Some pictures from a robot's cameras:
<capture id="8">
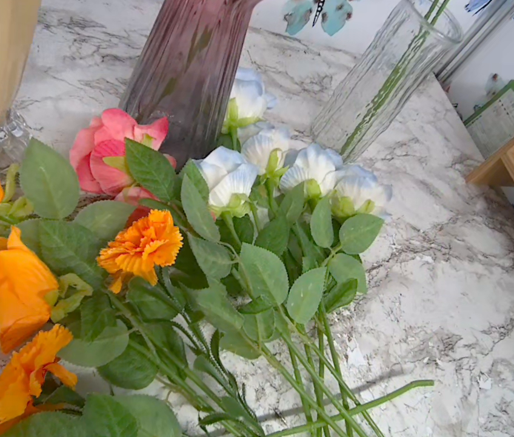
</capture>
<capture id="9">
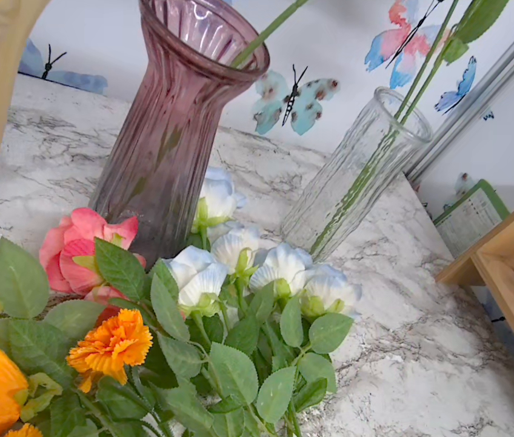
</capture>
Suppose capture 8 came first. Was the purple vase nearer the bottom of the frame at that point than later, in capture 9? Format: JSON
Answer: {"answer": "no"}
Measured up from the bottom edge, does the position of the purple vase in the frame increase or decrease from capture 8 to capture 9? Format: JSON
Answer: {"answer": "decrease"}
